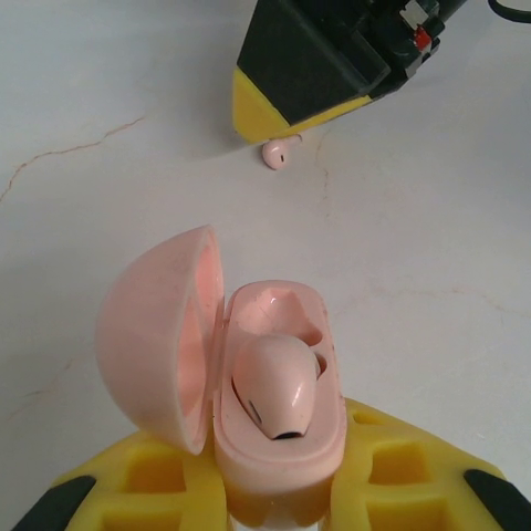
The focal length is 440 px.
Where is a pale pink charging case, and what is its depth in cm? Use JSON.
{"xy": [169, 345], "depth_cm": 5.7}
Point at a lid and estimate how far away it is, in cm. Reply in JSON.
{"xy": [163, 309], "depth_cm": 6.2}
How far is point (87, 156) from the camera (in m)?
0.221
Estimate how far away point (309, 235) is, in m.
0.228
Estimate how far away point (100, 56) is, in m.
0.261
